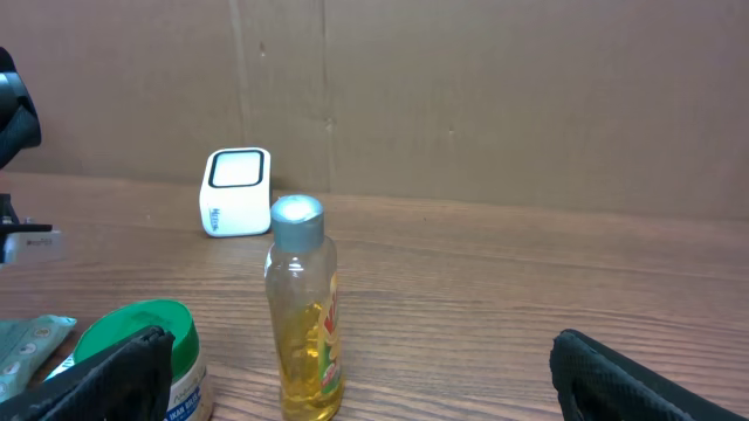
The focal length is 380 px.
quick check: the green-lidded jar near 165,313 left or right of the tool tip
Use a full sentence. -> To grasp the green-lidded jar near 165,313, the jaws have to slide left.
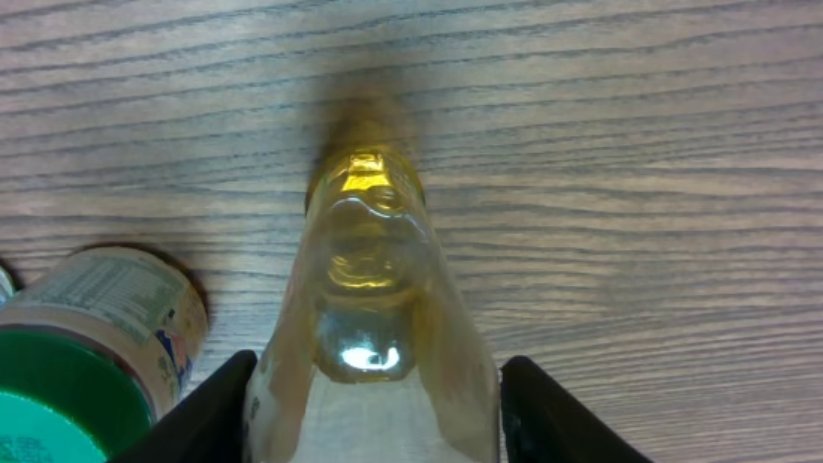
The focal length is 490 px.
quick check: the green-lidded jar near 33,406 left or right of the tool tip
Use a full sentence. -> To grasp the green-lidded jar near 33,406, the jaws have to slide left.
